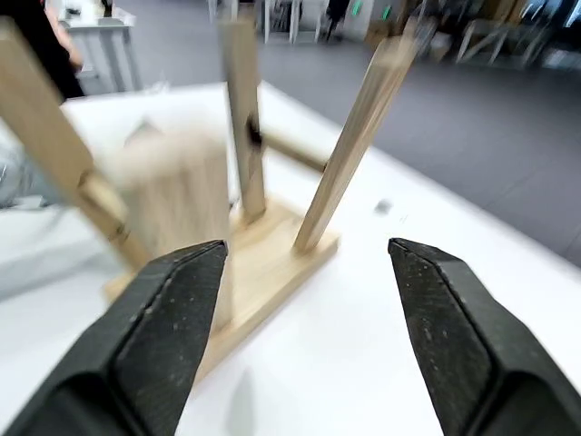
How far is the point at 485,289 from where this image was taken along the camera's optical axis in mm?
63

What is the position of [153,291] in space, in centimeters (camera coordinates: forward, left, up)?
(6.2, 3.3, -1.3)

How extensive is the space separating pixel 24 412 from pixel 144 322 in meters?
0.021

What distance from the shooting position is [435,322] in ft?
0.224

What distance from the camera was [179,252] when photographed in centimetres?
8.2

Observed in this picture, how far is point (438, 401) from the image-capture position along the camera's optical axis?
2.70 inches

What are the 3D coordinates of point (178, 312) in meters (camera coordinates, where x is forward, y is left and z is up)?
(0.068, 0.030, -0.020)

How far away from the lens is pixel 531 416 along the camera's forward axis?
0.048m

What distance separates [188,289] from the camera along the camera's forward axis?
73mm

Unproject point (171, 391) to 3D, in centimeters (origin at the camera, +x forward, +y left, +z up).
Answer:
(6.5, 3.0, -3.8)

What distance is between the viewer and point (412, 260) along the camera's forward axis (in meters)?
0.083

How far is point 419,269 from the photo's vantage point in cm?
7.8

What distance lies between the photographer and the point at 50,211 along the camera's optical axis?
0.413m
